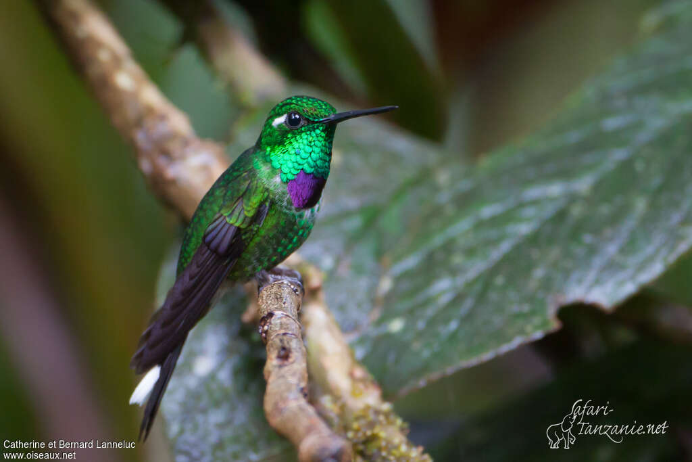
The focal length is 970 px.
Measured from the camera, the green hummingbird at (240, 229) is 19.8 cm away.
